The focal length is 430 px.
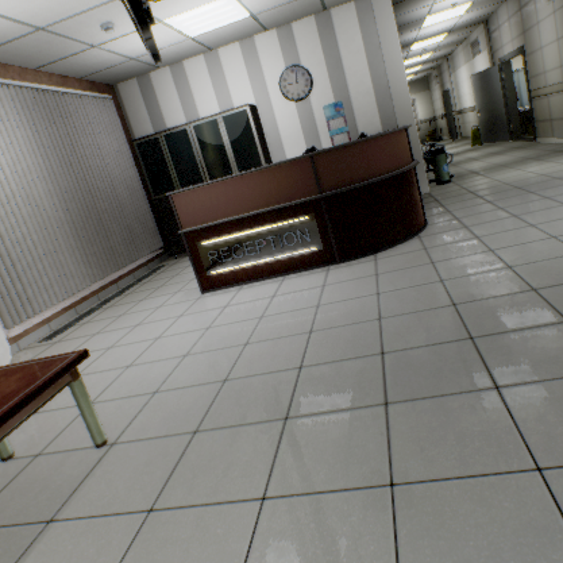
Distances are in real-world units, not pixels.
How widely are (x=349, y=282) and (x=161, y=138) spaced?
5.03m

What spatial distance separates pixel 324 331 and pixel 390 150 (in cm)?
240

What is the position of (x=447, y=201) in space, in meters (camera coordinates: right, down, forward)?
(2.42, -1.17, 6.13)

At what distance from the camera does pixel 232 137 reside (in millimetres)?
7154

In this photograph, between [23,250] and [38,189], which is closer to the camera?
[23,250]

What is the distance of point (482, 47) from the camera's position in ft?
39.6

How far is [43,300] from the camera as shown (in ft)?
17.4

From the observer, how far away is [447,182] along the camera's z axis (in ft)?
25.2

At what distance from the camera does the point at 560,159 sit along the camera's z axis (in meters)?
6.78

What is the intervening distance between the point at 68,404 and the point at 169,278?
3439 millimetres

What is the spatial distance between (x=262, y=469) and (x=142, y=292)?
462cm

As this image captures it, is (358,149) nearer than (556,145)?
Yes

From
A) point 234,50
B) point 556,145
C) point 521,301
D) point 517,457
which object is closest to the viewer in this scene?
point 517,457

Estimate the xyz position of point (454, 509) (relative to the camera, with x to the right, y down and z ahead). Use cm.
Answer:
(57, 74, 144)

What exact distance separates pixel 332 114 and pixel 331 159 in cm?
342

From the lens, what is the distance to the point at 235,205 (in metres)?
4.59

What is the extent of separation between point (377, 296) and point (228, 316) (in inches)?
54.5

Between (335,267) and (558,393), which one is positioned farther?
(335,267)

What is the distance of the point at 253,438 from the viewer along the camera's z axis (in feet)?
6.99

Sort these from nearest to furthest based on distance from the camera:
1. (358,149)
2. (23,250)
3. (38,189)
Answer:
(358,149), (23,250), (38,189)

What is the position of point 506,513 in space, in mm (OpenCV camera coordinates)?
(705, 718, 1366)

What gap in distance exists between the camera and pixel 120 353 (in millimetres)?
3889

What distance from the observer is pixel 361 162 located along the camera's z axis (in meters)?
4.32
